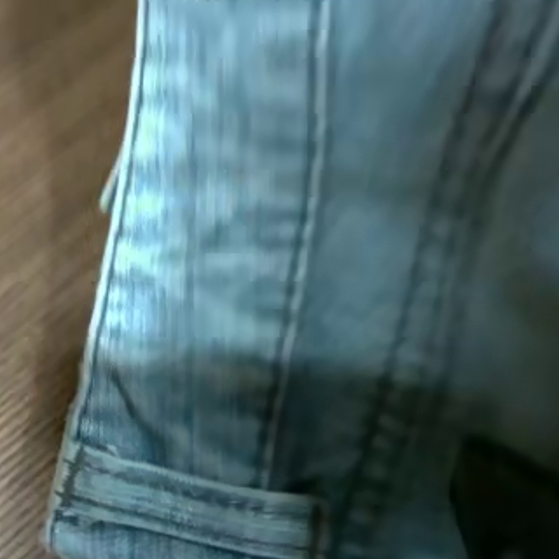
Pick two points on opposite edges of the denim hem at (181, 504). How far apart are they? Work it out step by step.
Actual span ≈ 5.8 cm
Edge pixels: (51, 497), (322, 512)
Apparent span = √((322 - 51)² + (512 - 497)²) = 271 px
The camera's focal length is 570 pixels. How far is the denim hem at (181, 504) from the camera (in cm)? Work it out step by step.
Distance = focal length · actual span / apparent span = 570 · 5.8 / 271 = 12.2 cm
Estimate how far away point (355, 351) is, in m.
0.117
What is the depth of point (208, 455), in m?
0.123
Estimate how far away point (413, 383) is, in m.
0.114
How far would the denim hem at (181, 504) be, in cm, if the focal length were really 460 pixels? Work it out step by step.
Distance = focal length · actual span / apparent span = 460 · 5.8 / 271 = 9.8 cm
